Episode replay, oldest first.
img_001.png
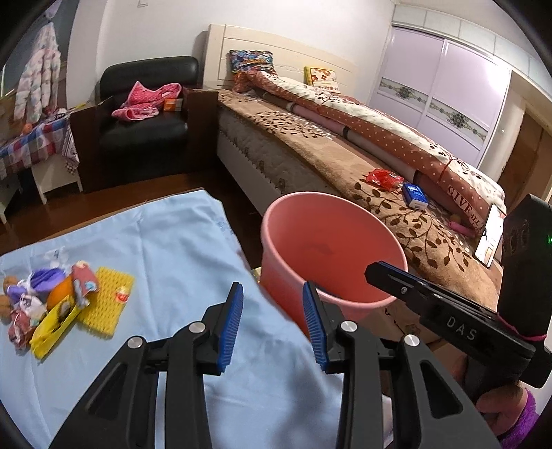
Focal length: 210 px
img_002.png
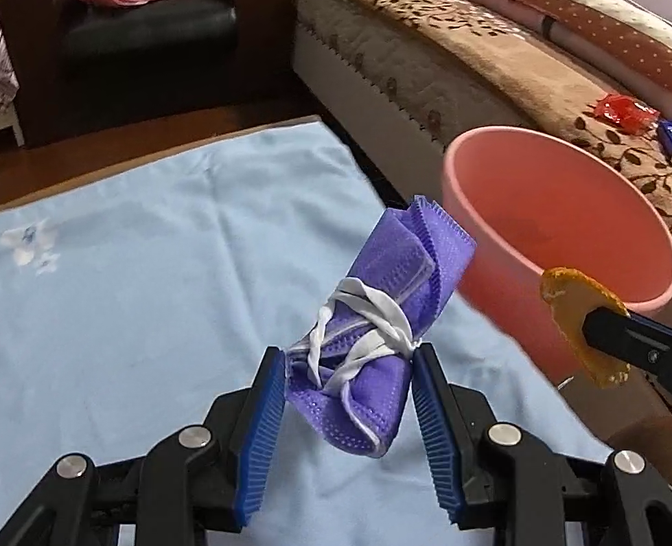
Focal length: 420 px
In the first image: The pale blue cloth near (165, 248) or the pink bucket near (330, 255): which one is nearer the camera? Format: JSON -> {"result": "pale blue cloth"}
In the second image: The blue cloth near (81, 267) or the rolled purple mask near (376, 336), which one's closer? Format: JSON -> {"result": "rolled purple mask"}
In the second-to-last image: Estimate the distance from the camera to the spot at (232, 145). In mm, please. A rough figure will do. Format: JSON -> {"result_mm": 1061}
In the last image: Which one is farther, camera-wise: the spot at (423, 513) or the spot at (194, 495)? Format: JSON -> {"result": "spot at (423, 513)"}
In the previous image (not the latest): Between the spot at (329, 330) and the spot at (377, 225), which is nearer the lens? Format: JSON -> {"result": "spot at (329, 330)"}
